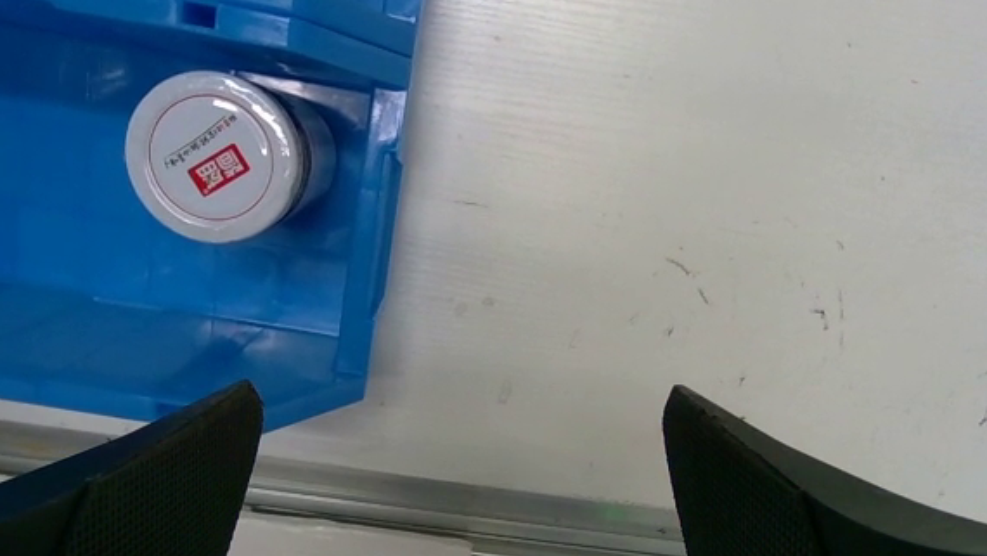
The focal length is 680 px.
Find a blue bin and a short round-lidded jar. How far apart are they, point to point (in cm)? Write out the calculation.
Blue bin: pixel (75, 305), depth: about 33.4 cm
Short round-lidded jar: pixel (224, 160), depth: about 24.3 cm
Gap across the image: about 12.1 cm
Depth gap = 33.4 - 24.3 = 9.1 cm
Distance = sqrt(gap across the image^2 + depth gap^2) = sqrt(12.1^2 + 9.1^2) = 15.1 cm
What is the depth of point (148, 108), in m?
0.238
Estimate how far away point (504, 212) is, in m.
0.350
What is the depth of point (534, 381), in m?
0.373
